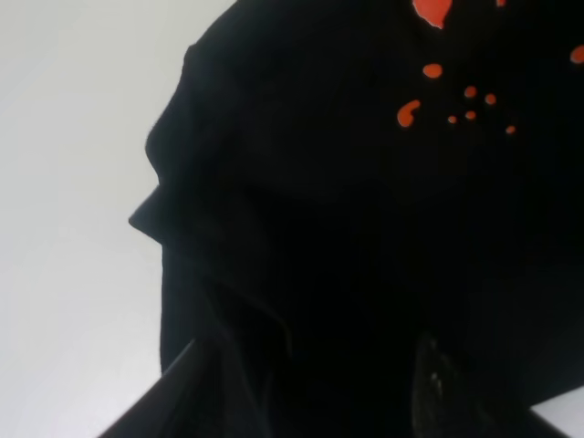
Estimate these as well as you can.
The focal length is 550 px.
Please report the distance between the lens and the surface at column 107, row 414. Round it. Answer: About 0.27m from the camera.
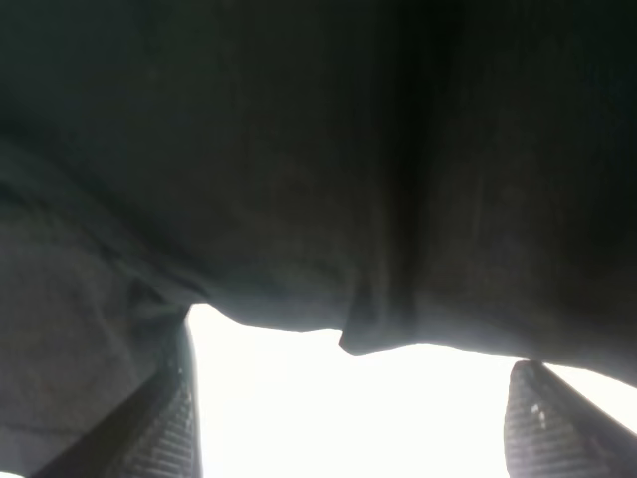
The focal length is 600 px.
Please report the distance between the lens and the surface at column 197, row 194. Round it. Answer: About 0.16m from the camera.
